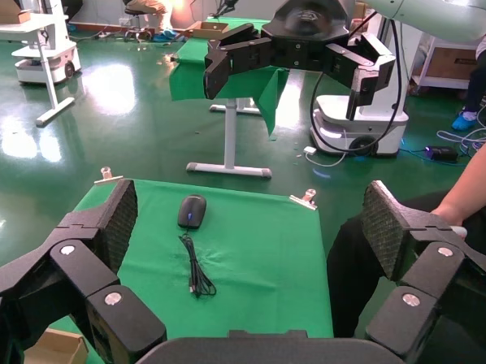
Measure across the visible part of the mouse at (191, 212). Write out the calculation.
Real size ≈ 8.2 cm
Opposite edges: (188, 228), (195, 194)
Apparent size = √((195 - 188)² + (228 - 194)²) = 35 px
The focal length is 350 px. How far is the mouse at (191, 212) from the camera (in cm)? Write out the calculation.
Depth = focal length × real size / apparent size = 350 × 8.2 / 35 = 82.0 cm
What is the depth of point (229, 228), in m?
0.792
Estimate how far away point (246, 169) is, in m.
2.186
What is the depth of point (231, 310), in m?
0.617
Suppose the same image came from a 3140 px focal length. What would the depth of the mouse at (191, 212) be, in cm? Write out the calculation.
Depth = focal length × real size / apparent size = 3140 × 8.2 / 35 = 735.7 cm
